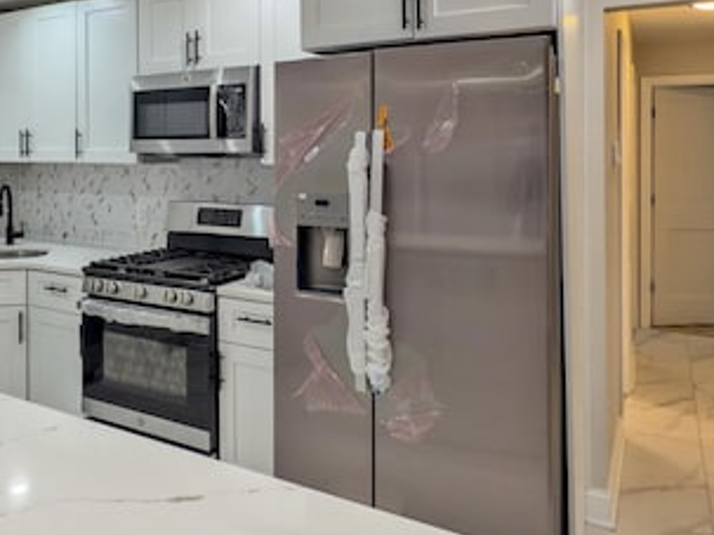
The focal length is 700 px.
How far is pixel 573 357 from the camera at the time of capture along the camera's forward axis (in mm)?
2351

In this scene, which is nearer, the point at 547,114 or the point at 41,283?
the point at 547,114

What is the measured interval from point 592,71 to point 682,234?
4.28 meters

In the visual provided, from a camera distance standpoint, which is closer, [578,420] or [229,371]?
[578,420]

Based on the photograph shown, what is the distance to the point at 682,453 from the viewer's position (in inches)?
146

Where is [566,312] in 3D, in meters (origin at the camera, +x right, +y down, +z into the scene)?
(0.66, 0.14, 2.32)

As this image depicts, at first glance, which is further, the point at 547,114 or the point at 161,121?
the point at 161,121

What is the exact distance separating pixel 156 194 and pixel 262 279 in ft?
3.92

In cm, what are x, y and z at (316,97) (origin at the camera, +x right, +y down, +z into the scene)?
(-15, -62, 249)

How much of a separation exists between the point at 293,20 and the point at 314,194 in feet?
2.96

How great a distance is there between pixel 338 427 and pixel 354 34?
1.43 m

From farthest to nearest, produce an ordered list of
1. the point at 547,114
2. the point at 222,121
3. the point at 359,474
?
the point at 222,121, the point at 359,474, the point at 547,114

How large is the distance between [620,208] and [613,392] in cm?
106

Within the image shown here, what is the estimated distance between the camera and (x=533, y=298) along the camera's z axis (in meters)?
2.26

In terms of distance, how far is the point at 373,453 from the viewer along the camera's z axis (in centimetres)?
253

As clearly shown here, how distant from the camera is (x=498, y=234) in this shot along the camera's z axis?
7.47 ft

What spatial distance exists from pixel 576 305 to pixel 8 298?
2.67m

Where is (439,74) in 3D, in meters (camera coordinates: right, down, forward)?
(0.26, -0.64, 2.29)

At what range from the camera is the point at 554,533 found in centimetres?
235

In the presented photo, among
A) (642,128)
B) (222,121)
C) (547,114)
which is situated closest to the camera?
(547,114)

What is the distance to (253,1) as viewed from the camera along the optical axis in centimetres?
302

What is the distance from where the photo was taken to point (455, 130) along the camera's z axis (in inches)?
90.1

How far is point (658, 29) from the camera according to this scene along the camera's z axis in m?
4.89
